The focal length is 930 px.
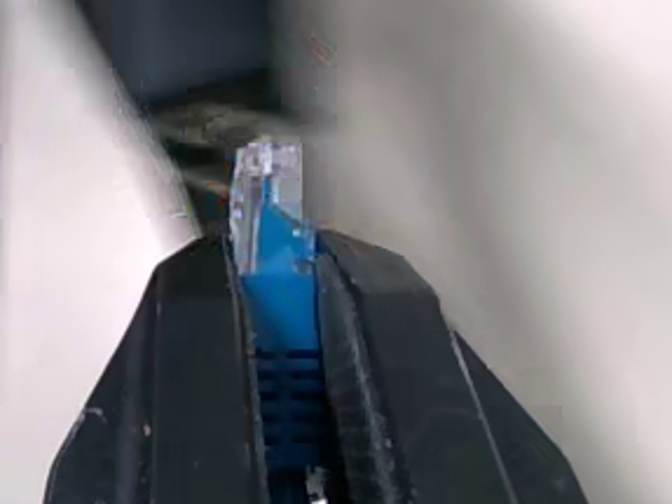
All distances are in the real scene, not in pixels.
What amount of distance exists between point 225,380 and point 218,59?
0.223ft

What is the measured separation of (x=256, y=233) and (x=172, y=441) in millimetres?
32

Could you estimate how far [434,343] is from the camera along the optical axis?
75mm

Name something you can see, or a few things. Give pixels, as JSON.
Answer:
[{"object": "thin bright-blue Ethernet cable", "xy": [282, 357]}]

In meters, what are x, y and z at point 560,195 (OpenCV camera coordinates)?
(0.048, -0.013, 0.212)

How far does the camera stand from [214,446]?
65 millimetres

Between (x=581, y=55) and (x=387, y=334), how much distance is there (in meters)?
0.173

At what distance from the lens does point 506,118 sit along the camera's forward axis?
22.7cm

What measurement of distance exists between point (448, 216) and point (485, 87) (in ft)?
0.123

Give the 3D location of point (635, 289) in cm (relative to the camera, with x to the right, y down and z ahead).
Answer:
(5.8, 0.7, 19.6)

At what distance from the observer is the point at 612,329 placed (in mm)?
193

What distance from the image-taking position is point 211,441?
0.065 m

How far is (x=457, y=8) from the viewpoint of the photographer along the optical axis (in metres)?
0.248

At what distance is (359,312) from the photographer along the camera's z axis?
3.02 inches

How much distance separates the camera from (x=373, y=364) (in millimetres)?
72
